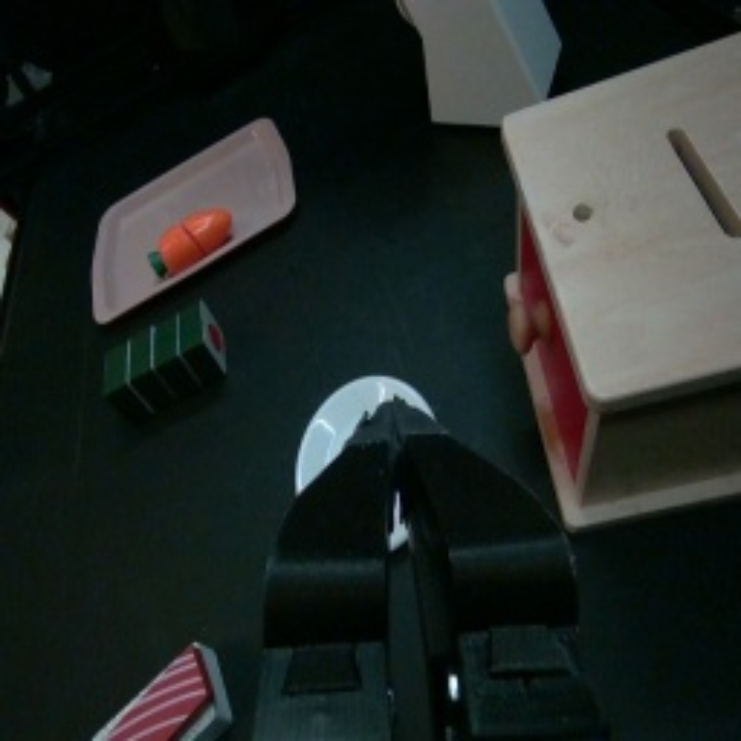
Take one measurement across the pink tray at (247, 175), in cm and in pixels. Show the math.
Physical size ≈ 20.6 cm
Edges: (94, 276), (287, 158)
Size in the image = √((287 - 94)² + (276 - 158)²) = 226 px
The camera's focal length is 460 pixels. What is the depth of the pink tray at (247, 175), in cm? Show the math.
Depth = focal length × physical size / size in the image = 460 × 20.6 / 226 = 41.9 cm
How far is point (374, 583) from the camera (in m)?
0.072
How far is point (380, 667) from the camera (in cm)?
7.1
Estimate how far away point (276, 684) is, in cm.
6.8
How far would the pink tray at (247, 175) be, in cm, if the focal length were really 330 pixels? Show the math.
Depth = focal length × physical size / size in the image = 330 × 20.6 / 226 = 30.1 cm
